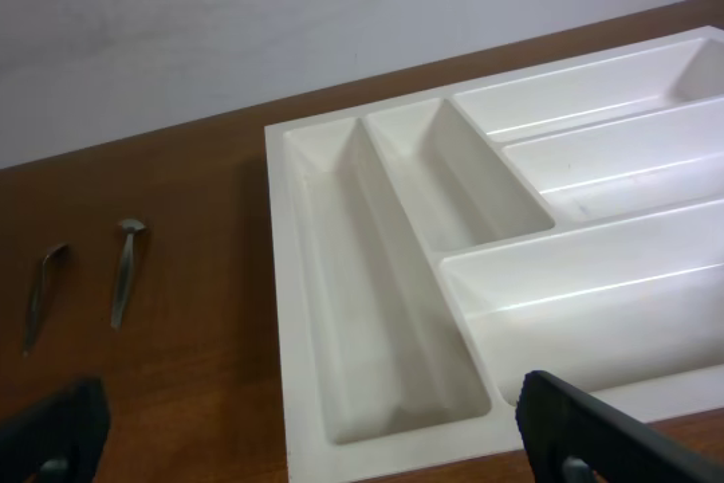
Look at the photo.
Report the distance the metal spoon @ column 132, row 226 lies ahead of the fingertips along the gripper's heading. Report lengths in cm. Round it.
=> 32 centimetres
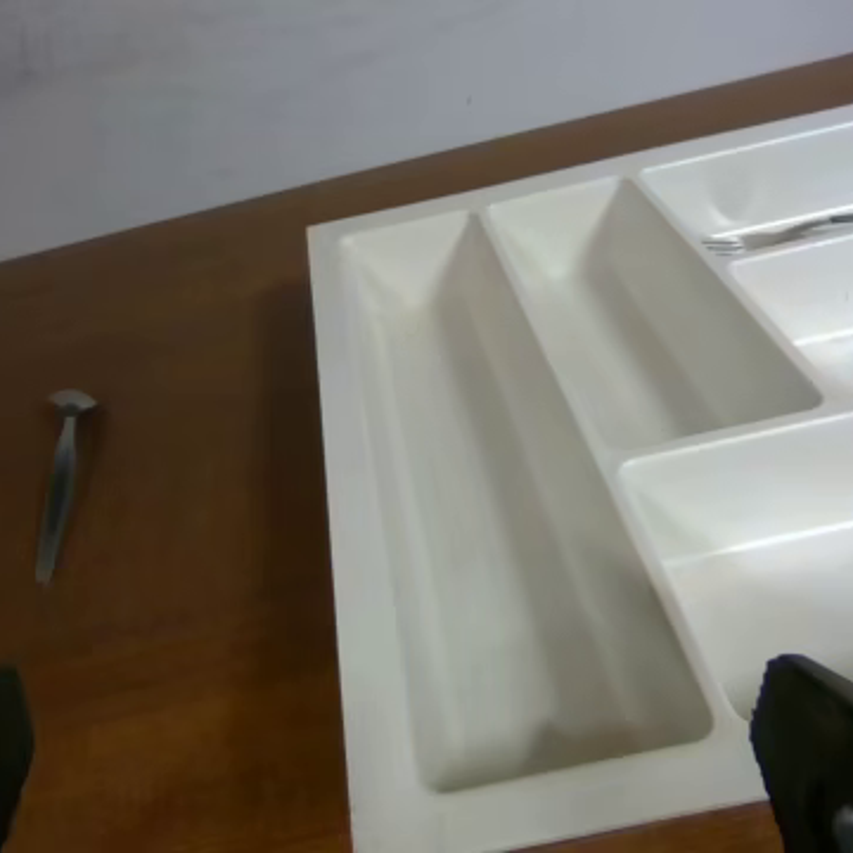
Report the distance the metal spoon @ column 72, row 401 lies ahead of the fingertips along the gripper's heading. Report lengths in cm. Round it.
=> 32 centimetres
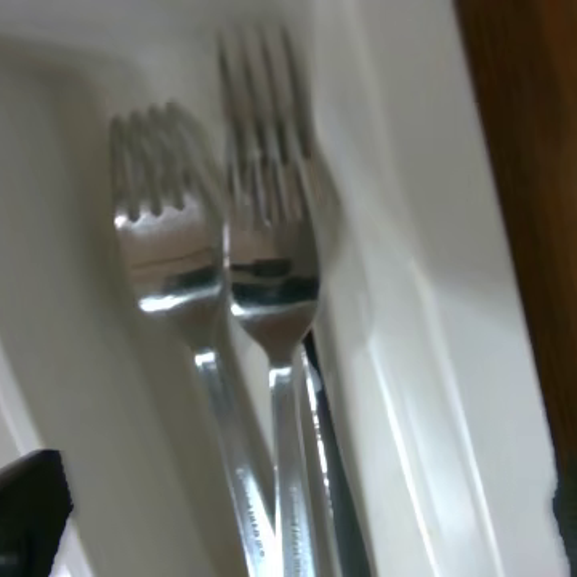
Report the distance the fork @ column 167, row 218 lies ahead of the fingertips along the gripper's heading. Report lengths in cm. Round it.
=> 7 centimetres
